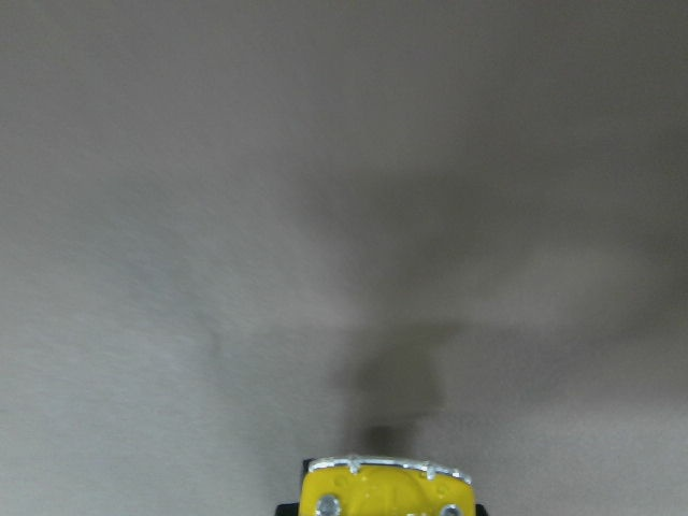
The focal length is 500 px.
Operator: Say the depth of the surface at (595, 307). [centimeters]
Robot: about 12.8 centimeters
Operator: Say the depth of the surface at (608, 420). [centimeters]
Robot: about 15.3 centimeters
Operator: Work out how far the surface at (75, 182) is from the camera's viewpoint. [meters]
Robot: about 0.114 meters
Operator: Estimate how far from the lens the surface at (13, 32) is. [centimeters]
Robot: about 9.6 centimeters
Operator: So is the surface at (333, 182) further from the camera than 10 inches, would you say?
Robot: no
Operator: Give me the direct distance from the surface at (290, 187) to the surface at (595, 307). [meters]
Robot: about 0.083 meters
